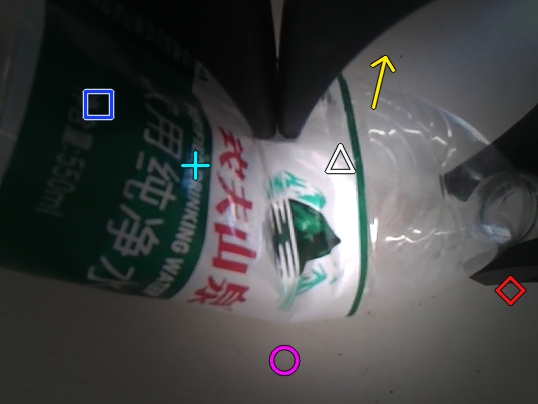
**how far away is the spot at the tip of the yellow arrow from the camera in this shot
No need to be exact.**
7 inches.

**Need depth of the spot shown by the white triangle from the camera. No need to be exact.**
5 inches.

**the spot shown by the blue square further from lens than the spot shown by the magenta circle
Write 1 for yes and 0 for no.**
0

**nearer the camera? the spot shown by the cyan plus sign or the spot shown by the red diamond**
The spot shown by the cyan plus sign.

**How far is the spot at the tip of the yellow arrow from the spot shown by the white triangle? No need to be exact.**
3 inches.

